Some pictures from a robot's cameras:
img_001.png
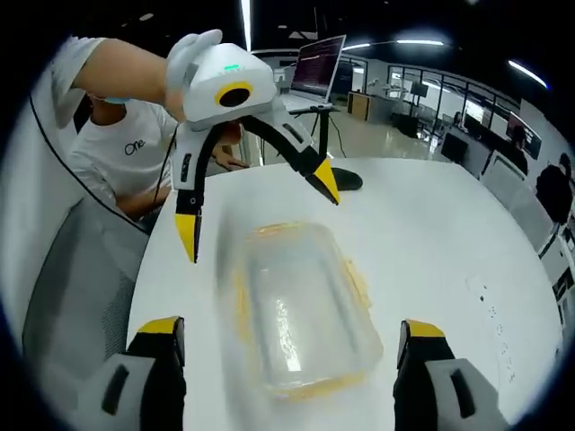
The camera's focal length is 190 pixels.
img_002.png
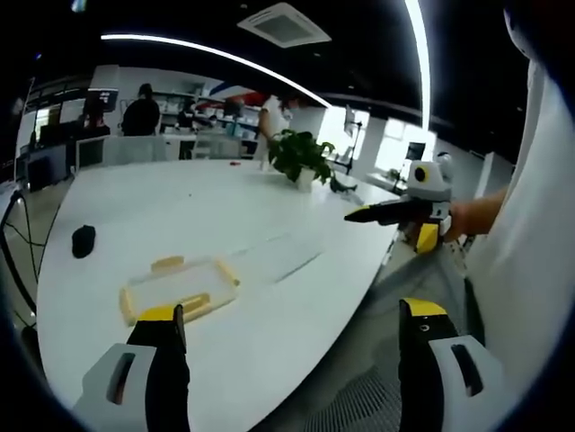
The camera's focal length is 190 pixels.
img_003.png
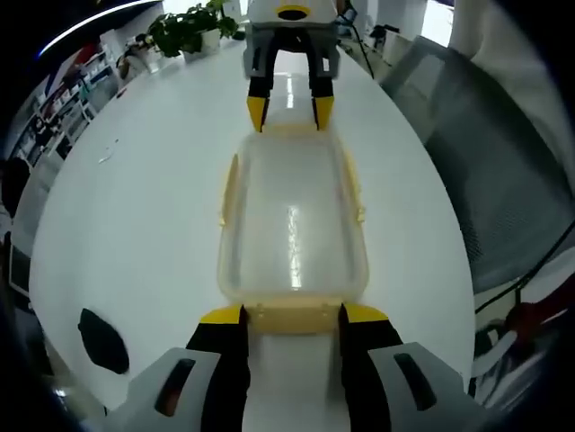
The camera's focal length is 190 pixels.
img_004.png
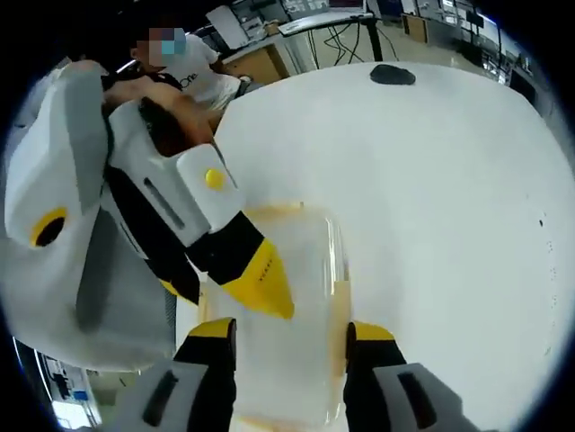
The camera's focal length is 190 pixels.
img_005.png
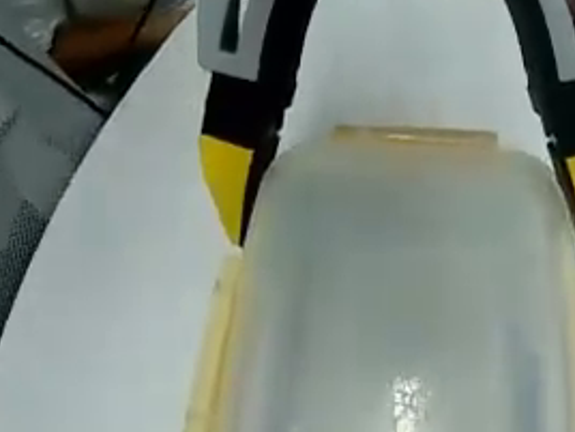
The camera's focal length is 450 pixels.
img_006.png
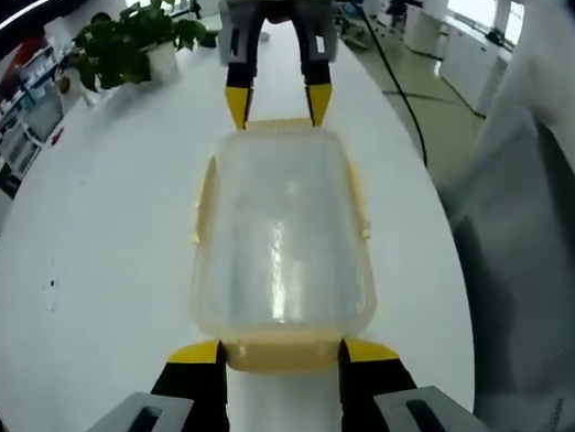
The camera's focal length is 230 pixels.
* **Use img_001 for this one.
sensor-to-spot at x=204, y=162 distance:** 0.161 m
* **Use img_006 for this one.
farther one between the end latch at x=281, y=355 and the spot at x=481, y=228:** the spot at x=481, y=228
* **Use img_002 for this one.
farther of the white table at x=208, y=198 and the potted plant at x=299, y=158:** the potted plant
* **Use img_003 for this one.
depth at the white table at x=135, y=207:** 0.184 m
